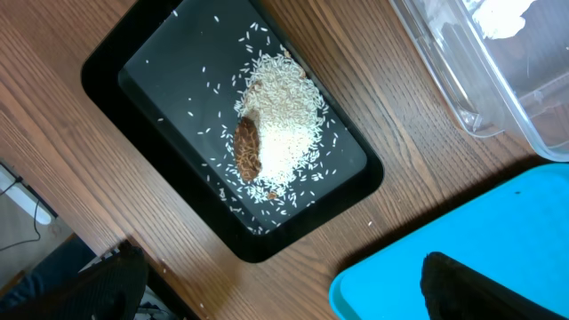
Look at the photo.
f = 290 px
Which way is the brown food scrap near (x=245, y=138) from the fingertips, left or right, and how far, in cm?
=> left by 4.0 cm
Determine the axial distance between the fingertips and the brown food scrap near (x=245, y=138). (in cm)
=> 20.1 cm
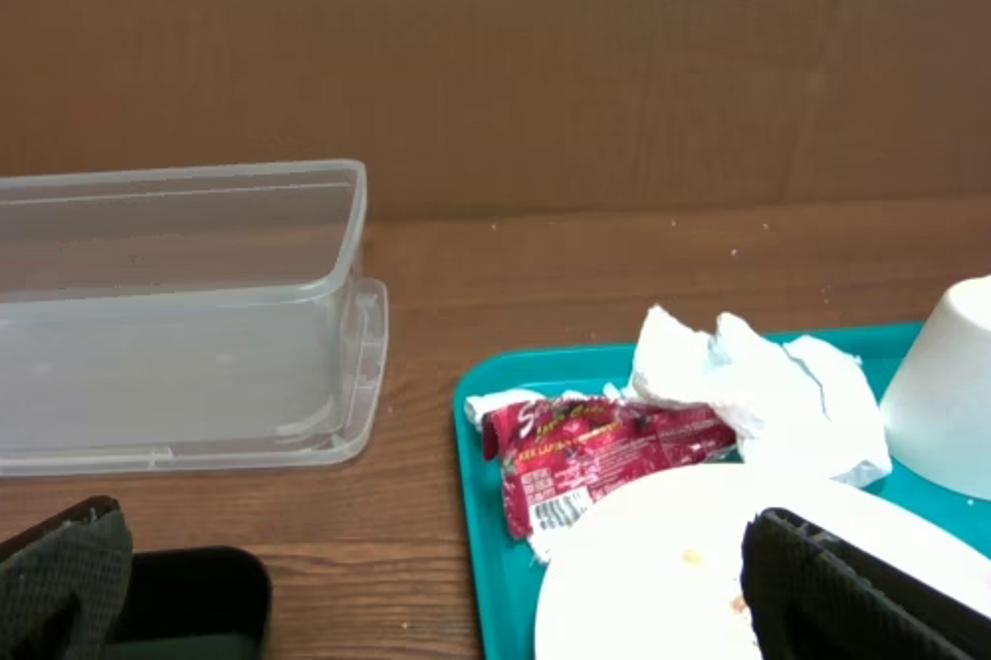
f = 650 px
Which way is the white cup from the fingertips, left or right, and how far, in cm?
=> right by 23.7 cm
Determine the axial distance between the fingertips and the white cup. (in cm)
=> 16.4 cm
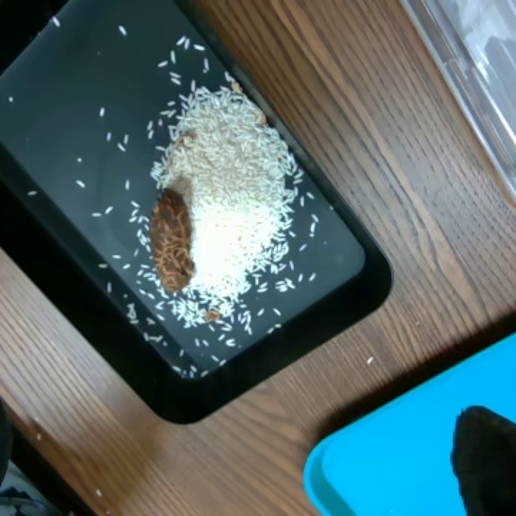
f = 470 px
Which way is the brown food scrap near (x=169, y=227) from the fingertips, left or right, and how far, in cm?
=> left by 4.0 cm
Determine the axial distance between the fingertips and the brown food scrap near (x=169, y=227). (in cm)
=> 20.0 cm
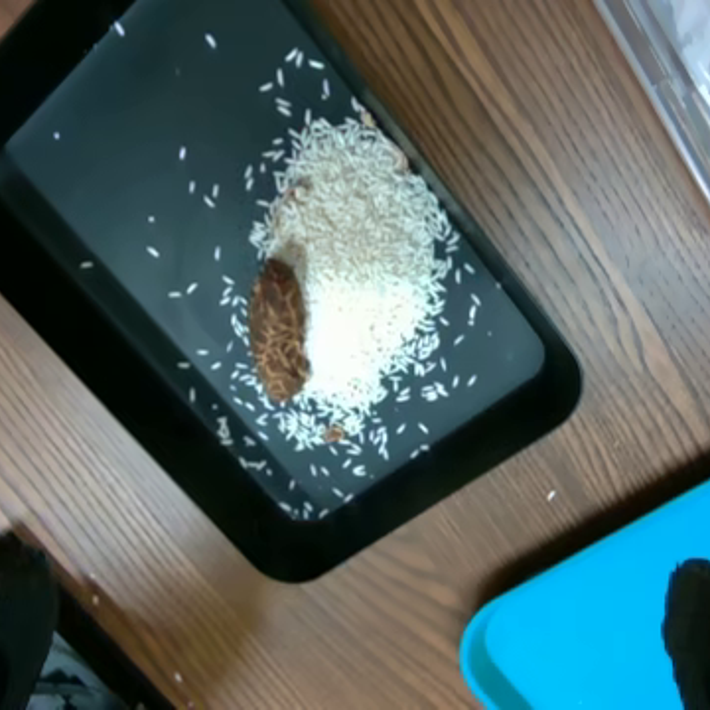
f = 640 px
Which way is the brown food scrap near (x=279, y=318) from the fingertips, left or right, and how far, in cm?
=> left by 3.8 cm
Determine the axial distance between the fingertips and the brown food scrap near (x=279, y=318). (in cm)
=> 19.9 cm
